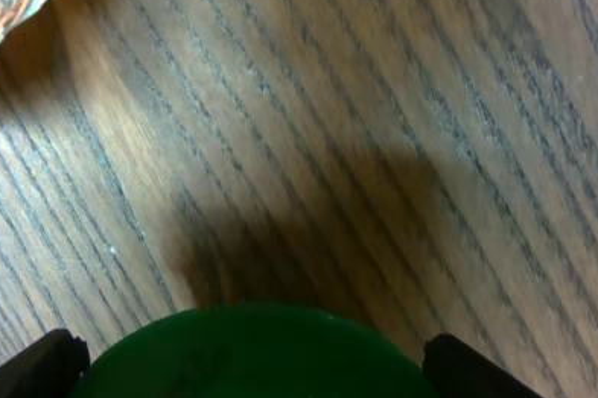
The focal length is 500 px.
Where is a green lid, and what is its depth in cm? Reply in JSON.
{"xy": [250, 377], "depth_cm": 8.2}
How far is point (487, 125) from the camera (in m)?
0.103
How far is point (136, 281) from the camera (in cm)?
12.2
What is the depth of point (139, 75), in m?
0.108
